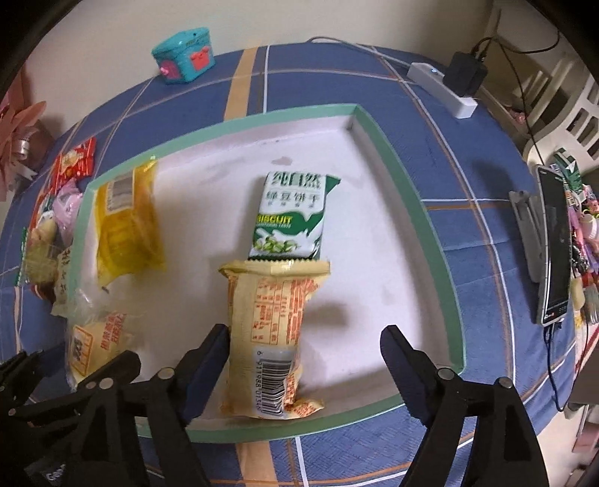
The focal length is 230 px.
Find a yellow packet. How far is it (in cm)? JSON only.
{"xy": [124, 225], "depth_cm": 12.0}
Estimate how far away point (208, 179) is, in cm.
17.7
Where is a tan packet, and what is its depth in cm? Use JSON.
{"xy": [270, 326], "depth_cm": 10.4}
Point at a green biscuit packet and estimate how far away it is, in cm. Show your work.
Position in the image: (290, 217)
Opposite edges: (258, 209), (323, 224)
Size in the image = sqrt((323 - 258)**2 + (224 - 209)**2) = 67 px
Actual size ~ 4.1 cm
Depth = focal length * actual size / size in the image = 230 * 4.1 / 67 = 14.1 cm
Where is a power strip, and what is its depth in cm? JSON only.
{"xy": [442, 88], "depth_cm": 20.9}
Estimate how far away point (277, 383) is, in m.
0.098
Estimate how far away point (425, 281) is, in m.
0.145
